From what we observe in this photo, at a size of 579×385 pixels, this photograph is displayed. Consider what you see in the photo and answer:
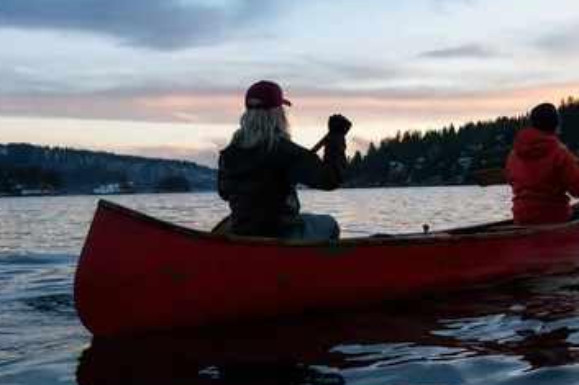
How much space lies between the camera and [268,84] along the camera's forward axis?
634cm

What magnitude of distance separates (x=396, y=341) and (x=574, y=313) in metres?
1.99

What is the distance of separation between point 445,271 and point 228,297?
8.77 feet

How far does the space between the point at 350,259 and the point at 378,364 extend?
201 centimetres

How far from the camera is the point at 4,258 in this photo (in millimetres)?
13702

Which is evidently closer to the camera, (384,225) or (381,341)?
(381,341)

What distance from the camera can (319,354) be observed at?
205 inches

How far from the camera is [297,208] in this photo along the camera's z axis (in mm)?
7151

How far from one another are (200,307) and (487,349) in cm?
254

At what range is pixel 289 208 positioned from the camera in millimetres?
6897

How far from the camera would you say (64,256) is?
13857mm

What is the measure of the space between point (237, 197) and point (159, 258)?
1.22 m

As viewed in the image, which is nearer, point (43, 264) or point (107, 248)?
point (107, 248)

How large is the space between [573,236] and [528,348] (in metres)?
4.51

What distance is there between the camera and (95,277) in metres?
5.82

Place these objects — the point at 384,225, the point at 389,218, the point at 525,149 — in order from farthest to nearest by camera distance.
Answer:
1. the point at 389,218
2. the point at 384,225
3. the point at 525,149

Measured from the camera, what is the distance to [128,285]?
586 cm

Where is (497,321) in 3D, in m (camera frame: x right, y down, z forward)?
(1.92, 1.20, 6.15)

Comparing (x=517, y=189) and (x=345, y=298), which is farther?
(x=517, y=189)

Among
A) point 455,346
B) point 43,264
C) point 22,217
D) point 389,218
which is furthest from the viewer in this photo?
point 22,217

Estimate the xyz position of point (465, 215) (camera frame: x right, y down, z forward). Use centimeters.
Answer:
(711, 93, 2712)

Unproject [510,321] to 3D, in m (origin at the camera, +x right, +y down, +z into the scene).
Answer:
(2.04, 1.19, 6.11)

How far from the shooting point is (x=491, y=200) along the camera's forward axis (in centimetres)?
4620
